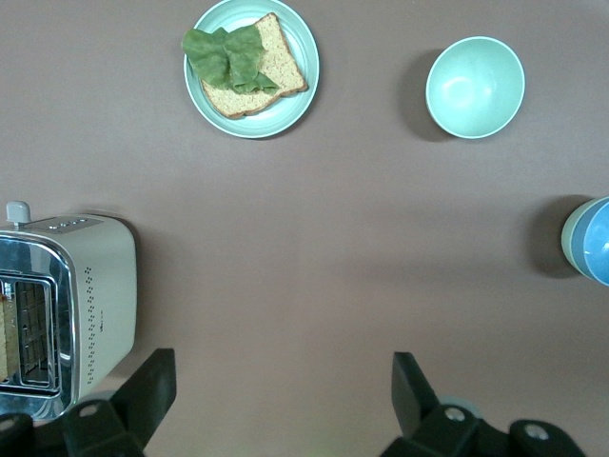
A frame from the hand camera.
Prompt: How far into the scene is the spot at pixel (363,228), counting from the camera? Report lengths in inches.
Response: 23.6

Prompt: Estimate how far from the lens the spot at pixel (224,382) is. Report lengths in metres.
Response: 0.655

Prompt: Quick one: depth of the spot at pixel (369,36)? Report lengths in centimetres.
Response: 54.9

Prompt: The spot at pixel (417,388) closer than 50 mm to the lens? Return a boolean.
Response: false

